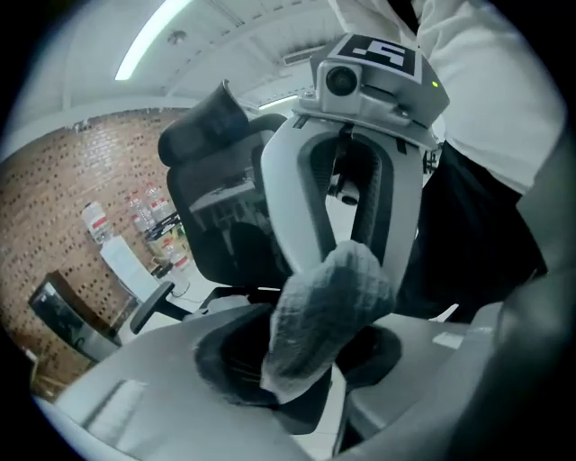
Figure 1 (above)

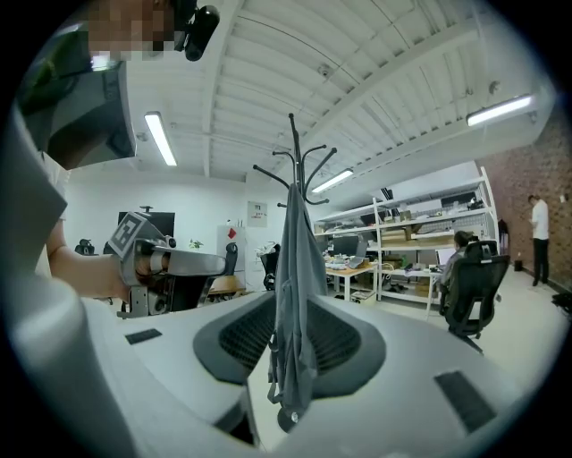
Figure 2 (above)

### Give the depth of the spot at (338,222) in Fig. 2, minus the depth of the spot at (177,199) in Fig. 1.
140.8 in

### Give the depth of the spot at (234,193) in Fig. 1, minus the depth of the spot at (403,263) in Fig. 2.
-64.4 in

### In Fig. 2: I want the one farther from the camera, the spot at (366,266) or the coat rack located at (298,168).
The spot at (366,266)

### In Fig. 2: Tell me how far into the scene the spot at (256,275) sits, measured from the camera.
About 112.9 in

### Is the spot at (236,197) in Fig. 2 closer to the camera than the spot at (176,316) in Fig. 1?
No

